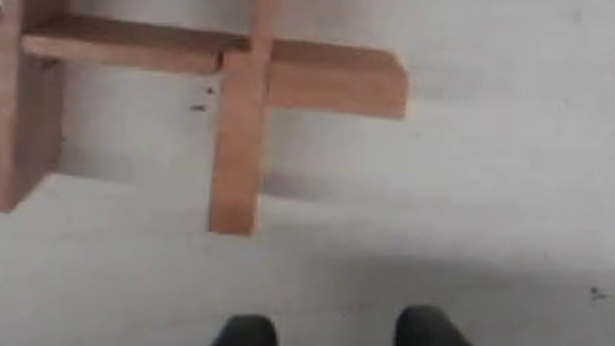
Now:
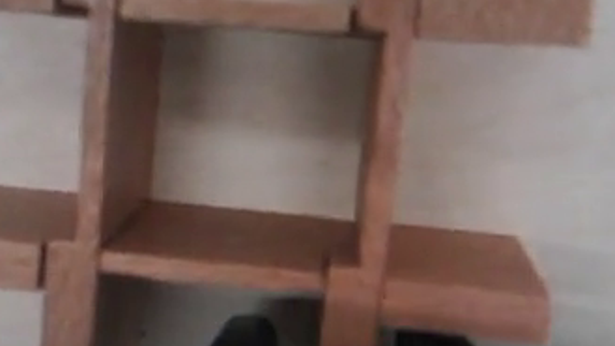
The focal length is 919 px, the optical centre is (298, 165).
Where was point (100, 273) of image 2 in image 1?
[21, 54]
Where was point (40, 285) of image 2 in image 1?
out of view
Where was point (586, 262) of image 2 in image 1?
[446, 75]
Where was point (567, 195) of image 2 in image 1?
[432, 15]
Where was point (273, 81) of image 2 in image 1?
out of view
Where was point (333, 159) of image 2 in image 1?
out of view
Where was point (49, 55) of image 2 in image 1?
out of view
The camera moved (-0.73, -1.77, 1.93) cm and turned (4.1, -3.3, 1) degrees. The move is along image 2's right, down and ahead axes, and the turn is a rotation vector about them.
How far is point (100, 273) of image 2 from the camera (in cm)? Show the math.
Same point in image 1: (21, 54)
Lens distortion: small
Corrected for the turn = (21, 54) rotated by (-4.1, 3.3, -1) degrees = (78, 126)
Disparity in y = 126 - 273 = -147 px
Pixels from centre = 126 - 165 = -39 px
Depth = (focal length * move down - pixels from centre * move ahead) / disparity = (919 * (-1.77) - (-39) * 1.93) / (-147) = (-1626.63 - (-75.27)) / (-147) = -1551.36 / (-147) = 10.6 cm
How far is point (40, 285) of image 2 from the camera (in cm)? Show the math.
Same point in image 1: out of view, so can't triangulate
Depth ~ 10.7 cm
